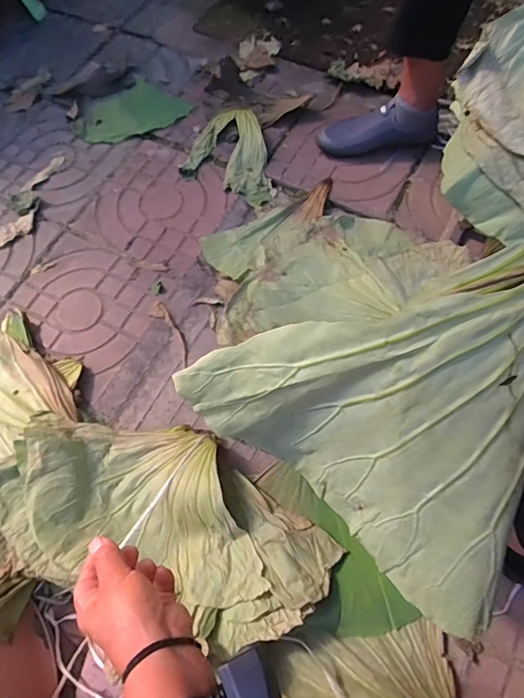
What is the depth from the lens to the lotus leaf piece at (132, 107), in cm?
113.5
